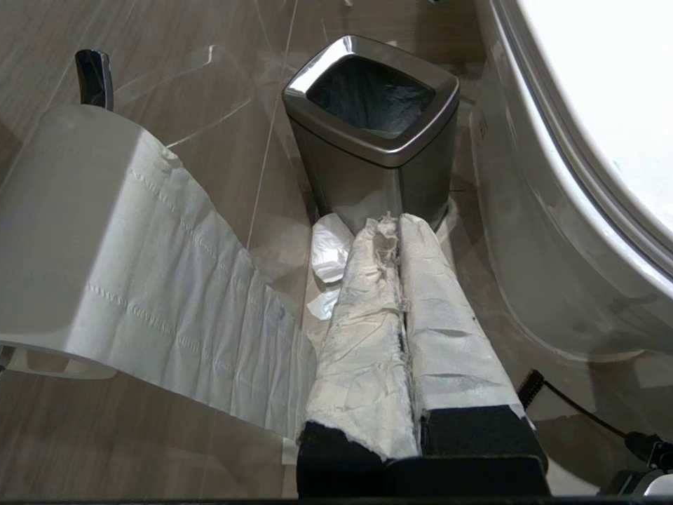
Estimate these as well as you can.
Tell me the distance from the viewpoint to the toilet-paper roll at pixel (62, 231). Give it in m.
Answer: Its depth is about 0.171 metres.
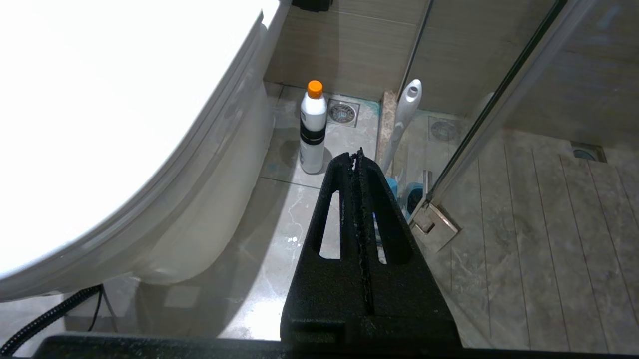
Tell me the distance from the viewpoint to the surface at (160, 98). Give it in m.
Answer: Its depth is about 0.390 metres.
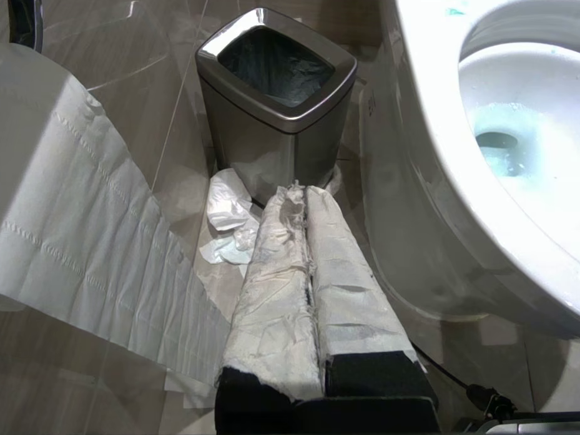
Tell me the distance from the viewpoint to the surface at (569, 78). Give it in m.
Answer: Its depth is about 0.569 metres.
